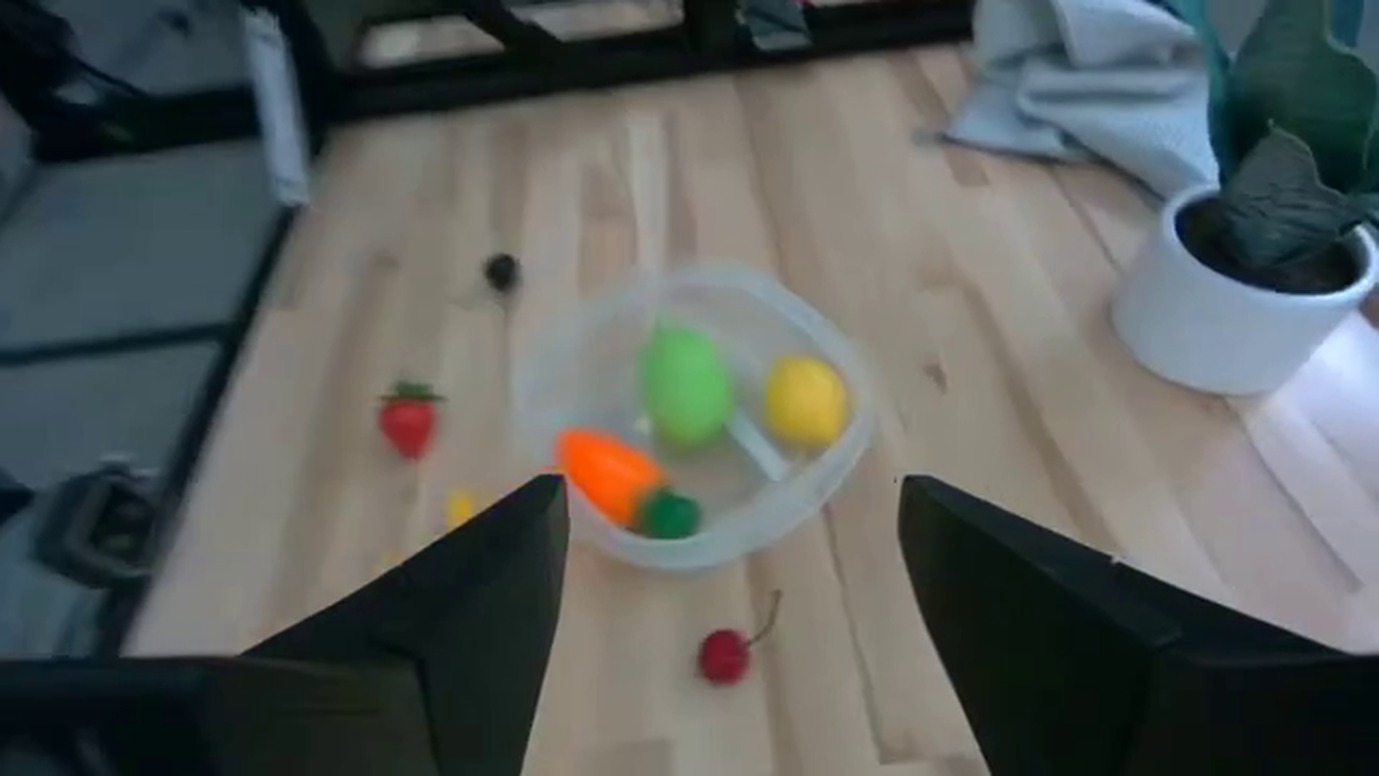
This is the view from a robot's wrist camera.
Hey, the place where the yellow lemon at column 802, row 399 is: how would the orange carrot at column 606, row 468 have to move to get there, in the camera's left/right, up/down and forward/back? (Unit: centimeters) Roughly is fine. -> 10 centimeters right, 3 centimeters up and 2 centimeters forward
Does the width of the yellow lemon exceed 7 centimeters? Return a boolean. -> false
